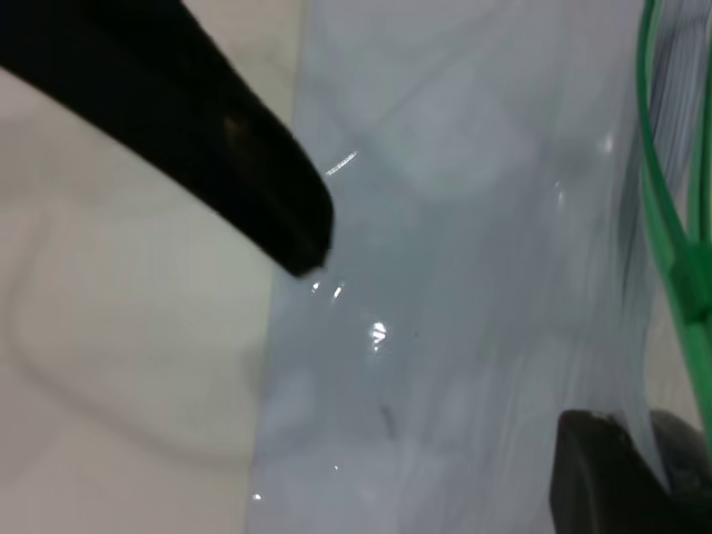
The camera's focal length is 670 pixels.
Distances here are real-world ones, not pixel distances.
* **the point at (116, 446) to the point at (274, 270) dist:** 89 mm
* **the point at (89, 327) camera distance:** 279 mm
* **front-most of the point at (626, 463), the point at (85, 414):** the point at (626, 463)
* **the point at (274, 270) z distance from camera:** 271 mm
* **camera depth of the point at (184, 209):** 291 mm
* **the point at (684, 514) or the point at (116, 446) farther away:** the point at (116, 446)
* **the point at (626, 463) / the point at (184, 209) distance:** 226 mm
